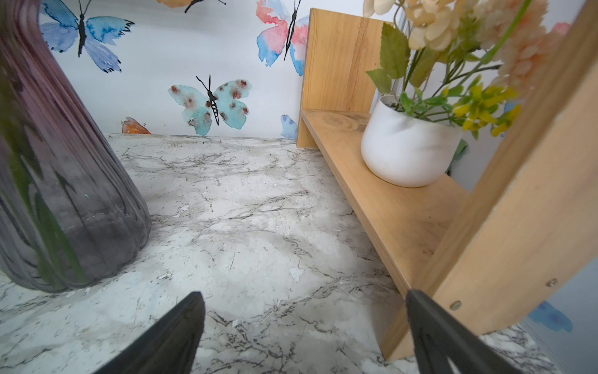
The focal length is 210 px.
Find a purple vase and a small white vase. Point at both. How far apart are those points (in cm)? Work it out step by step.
Purple vase: pixel (59, 181), depth ≈ 14.0 cm
Small white vase: pixel (404, 151), depth ≈ 20.6 cm
Difference in the image plane ≈ 26.6 cm
Depth difference = 20.6 - 14.0 = 6.6 cm
Distance = √(difference in the image plane² + depth difference²) = √(26.6² + 6.6²) = 27.4 cm
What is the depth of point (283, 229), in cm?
26.2
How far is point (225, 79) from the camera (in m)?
0.41
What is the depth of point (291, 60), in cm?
41.6
